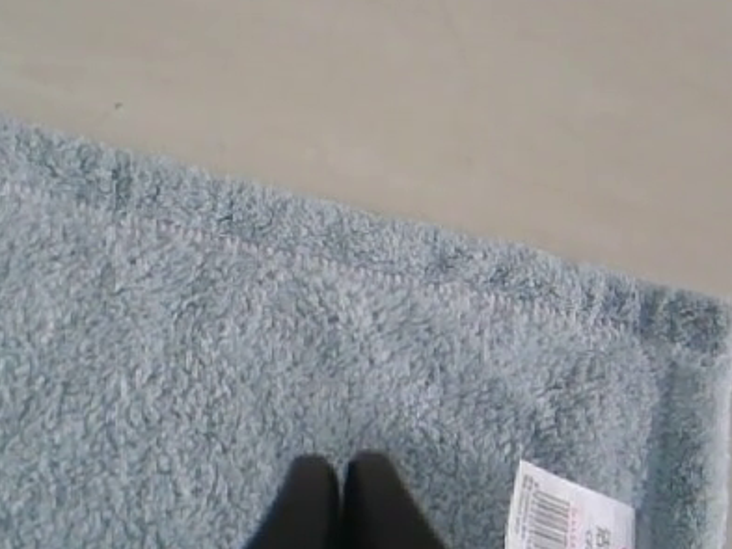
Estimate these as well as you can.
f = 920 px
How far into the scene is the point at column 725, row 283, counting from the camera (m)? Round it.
Maybe 0.27 m.
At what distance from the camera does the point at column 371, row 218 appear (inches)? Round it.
Around 10 in.
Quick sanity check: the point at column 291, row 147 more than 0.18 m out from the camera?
yes
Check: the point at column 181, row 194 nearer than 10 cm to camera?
no
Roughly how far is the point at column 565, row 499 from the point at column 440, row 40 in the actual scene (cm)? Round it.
It's about 14 cm.
